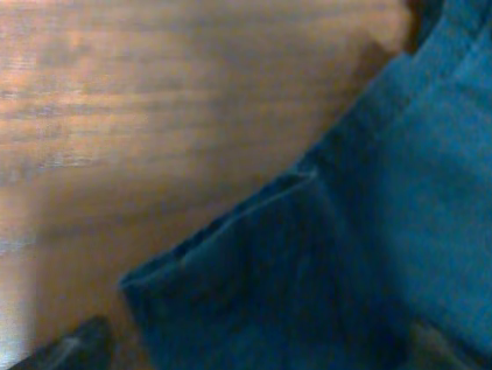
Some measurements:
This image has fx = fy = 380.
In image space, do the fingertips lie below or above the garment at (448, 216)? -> The fingertips appear below the garment at (448, 216) in the picture.
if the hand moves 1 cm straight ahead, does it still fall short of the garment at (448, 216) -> yep
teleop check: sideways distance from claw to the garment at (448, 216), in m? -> Roughly 0.058 m right for the garment at (448, 216).
